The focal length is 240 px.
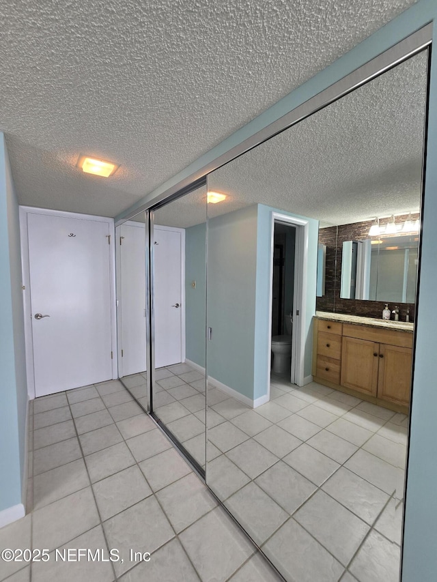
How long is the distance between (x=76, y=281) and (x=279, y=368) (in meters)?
2.74

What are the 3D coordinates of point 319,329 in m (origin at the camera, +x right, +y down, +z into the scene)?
(0.68, 0.26, 1.63)

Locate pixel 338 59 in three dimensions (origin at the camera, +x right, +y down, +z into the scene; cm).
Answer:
(45, -87, 90)

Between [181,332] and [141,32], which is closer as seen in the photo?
[141,32]

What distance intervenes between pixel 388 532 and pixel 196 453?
1.45 meters

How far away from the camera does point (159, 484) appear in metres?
1.73

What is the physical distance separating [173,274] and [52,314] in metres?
1.69

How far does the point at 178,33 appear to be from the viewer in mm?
800

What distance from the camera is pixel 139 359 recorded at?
3.67 metres

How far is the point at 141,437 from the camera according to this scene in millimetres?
2232

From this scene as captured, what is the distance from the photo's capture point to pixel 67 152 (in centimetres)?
158

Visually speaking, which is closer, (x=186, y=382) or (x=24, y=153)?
(x=24, y=153)

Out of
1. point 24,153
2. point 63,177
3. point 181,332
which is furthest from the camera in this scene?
point 181,332

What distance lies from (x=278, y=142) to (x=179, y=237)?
275 cm

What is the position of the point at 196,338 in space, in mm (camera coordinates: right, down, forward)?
(-347, 748, 3785)

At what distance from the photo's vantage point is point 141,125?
1.31 meters

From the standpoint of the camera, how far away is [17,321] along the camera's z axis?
5.58 feet

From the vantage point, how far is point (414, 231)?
0.79 metres

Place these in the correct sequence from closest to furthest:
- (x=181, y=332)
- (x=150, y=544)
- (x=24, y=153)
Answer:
(x=150, y=544), (x=24, y=153), (x=181, y=332)

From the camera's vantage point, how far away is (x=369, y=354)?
118cm

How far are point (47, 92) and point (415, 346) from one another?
5.74ft

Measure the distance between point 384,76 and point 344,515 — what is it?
1.93 metres

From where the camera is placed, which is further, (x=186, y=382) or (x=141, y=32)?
(x=186, y=382)
